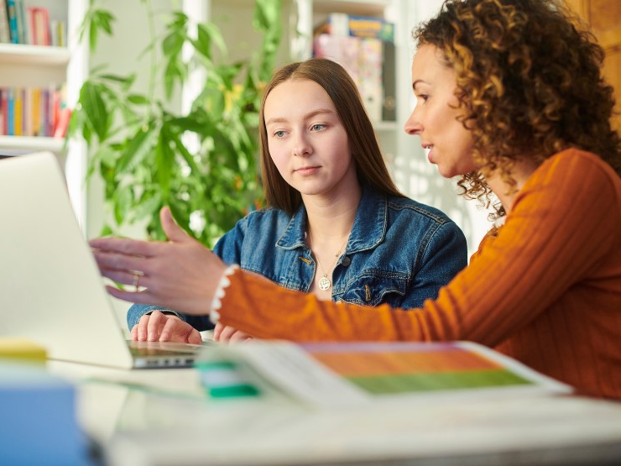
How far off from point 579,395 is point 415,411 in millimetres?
188

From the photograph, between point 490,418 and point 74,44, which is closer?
point 490,418

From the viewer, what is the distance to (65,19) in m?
3.60

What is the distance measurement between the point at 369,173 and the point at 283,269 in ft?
0.94

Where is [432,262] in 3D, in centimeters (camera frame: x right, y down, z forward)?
(25, 6, 158)

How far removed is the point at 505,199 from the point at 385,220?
48 centimetres

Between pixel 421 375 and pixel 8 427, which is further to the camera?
pixel 421 375

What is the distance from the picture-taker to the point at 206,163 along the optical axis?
3.05 meters

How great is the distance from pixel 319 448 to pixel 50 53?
327 cm

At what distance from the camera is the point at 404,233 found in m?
1.62

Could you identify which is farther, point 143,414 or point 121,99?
point 121,99

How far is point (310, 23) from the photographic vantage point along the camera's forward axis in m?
3.43

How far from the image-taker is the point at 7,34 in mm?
3367

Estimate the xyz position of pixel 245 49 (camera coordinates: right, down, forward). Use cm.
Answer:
(-31, -87, 369)

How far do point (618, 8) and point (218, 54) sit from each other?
1.85m

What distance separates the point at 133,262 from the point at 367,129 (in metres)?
0.92

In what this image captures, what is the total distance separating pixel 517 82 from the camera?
43.3 inches

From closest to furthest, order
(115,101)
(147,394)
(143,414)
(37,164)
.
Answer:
(143,414) < (147,394) < (37,164) < (115,101)

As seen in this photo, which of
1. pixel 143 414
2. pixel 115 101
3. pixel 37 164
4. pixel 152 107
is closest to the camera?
pixel 143 414

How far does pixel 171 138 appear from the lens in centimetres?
272

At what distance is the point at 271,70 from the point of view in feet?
10.4

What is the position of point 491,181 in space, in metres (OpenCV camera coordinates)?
(0.27, -0.08, 1.18)

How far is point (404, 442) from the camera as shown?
48 centimetres
